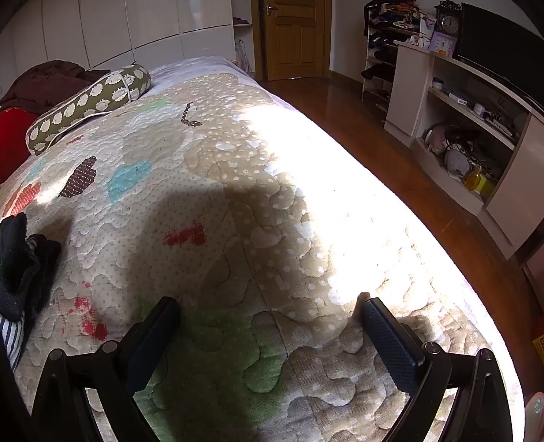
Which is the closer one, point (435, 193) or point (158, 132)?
point (158, 132)

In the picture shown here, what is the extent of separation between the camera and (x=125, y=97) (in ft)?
1.290

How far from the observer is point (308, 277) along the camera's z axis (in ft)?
0.356

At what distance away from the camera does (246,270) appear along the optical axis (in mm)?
111

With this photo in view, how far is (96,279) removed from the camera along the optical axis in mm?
107

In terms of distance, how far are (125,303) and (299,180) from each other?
13.3 centimetres

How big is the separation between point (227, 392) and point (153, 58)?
2108 millimetres

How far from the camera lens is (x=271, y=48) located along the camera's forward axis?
6.540 ft

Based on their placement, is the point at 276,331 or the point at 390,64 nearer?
the point at 276,331

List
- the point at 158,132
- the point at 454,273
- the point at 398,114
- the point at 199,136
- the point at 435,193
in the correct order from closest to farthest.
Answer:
the point at 454,273 < the point at 199,136 < the point at 158,132 < the point at 435,193 < the point at 398,114

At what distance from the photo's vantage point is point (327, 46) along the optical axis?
7.104 ft

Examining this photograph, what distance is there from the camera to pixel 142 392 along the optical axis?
0.222 ft

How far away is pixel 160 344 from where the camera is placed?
0.247ft

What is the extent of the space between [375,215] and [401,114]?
1445 mm

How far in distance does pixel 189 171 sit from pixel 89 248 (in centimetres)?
9.7

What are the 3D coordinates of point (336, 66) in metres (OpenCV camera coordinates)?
(0.817, -1.976, 2.274)

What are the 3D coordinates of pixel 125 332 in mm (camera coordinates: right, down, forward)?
(-76, 56, 87)

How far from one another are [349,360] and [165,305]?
0.283 feet

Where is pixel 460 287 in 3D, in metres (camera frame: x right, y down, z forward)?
(0.117, 0.038, 0.098)

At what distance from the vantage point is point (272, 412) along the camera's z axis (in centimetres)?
6.7

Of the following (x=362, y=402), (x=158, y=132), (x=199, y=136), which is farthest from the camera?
(x=158, y=132)

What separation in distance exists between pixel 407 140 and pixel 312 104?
0.886m

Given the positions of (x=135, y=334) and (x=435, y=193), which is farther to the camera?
(x=435, y=193)
